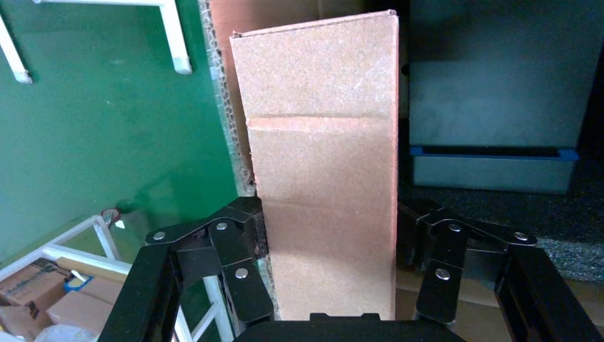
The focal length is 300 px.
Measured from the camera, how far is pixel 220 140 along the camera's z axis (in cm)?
126.2

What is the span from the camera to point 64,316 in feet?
3.46

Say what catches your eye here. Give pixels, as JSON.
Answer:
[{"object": "small box", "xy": [320, 142]}]

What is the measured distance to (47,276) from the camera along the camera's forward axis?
1227mm

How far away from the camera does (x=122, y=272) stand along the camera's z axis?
1185 mm
